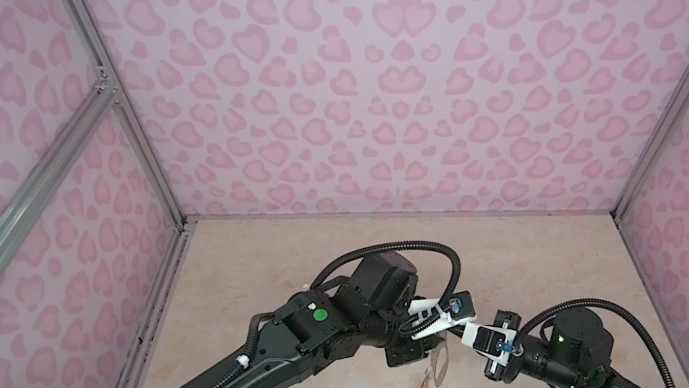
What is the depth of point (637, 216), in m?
1.201
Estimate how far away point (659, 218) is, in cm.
111.0
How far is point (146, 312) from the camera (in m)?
1.104
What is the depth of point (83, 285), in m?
0.897
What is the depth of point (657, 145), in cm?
106.6
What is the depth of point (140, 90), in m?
0.980
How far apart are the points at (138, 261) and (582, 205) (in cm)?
114.1
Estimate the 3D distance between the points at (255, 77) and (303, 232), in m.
0.394
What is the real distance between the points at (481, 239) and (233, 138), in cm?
65.4
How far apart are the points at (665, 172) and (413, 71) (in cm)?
64.3
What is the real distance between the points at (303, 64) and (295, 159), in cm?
23.9
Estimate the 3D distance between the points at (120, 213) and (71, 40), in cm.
34.6
